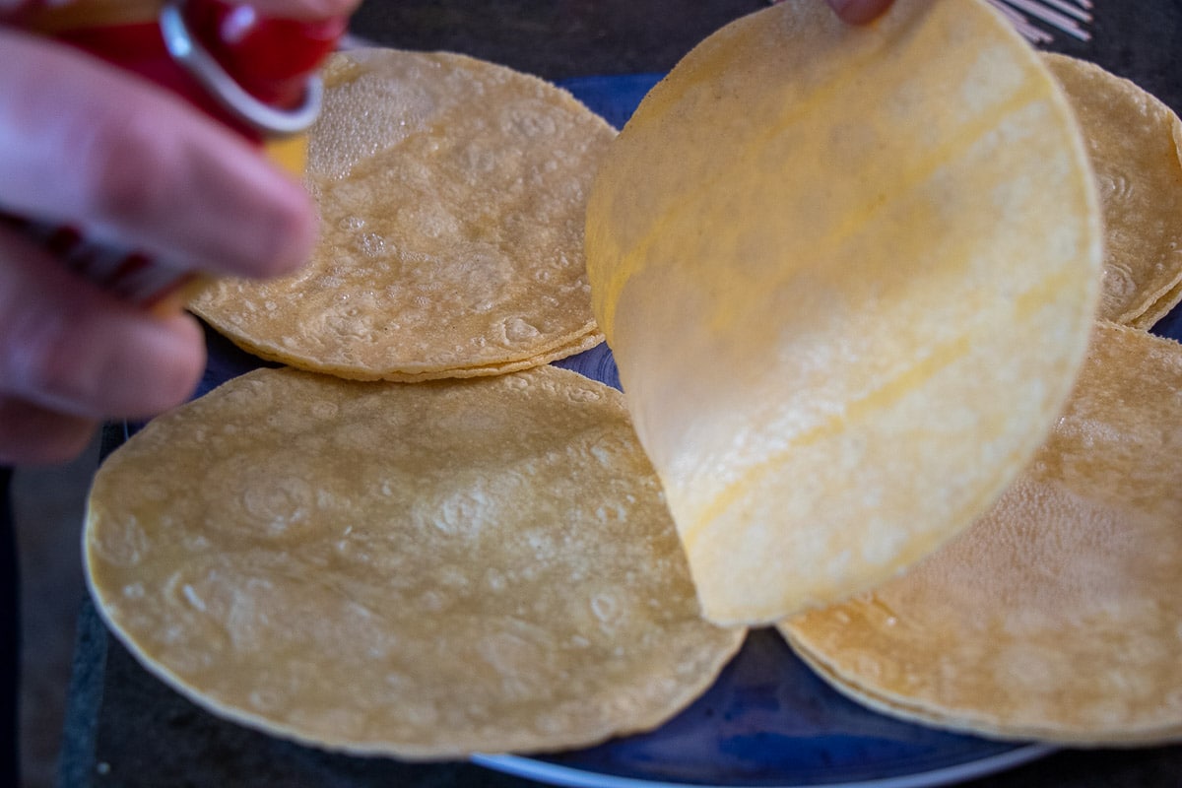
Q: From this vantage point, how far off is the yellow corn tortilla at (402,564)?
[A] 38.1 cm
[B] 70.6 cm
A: [A] 38.1 cm
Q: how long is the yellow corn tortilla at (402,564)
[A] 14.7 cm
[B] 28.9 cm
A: [A] 14.7 cm
